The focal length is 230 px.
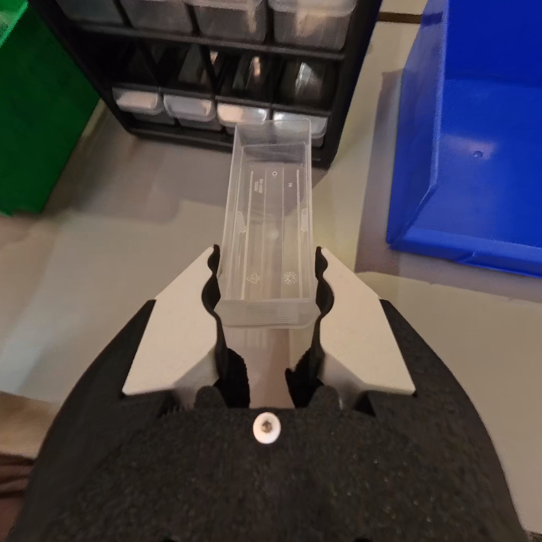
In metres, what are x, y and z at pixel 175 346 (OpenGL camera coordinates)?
(-0.030, -0.024, -0.072)

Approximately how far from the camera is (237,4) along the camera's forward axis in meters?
0.150

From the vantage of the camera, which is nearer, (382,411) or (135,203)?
(382,411)

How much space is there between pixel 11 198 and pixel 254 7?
30.0 centimetres

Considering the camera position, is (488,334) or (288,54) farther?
(488,334)

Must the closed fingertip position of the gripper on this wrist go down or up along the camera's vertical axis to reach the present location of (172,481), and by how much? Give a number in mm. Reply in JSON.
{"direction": "down", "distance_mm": 54}

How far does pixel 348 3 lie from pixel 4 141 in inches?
12.88

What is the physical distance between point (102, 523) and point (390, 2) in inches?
22.94

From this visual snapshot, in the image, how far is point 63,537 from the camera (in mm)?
36

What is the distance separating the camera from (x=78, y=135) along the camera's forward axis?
0.993ft

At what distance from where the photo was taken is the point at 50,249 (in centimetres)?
26.8

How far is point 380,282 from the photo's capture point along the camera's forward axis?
240mm

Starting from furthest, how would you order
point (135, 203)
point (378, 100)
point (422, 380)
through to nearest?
point (378, 100)
point (135, 203)
point (422, 380)

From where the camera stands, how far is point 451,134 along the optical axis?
0.922 feet

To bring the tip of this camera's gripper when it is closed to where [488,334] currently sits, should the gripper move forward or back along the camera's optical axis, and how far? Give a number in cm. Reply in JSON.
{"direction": "forward", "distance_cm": 7.0}

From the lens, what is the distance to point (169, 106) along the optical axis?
244 millimetres

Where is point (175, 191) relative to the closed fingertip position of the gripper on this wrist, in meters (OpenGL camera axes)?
(-0.117, 0.082, -0.128)

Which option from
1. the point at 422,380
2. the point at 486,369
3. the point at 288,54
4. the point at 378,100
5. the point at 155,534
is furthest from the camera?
the point at 378,100

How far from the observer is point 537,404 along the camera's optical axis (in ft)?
0.672

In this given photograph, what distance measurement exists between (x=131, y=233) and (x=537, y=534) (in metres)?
0.473

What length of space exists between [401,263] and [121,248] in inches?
12.40

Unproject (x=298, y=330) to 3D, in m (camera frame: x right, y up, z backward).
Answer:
(0.028, -0.060, -0.231)

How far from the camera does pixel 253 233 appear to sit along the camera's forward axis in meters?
0.183

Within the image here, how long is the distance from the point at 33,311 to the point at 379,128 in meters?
0.461

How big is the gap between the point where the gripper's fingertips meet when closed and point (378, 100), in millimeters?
294

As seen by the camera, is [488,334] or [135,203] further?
[135,203]

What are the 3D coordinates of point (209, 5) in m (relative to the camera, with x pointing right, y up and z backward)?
(-0.042, 0.180, -0.154)
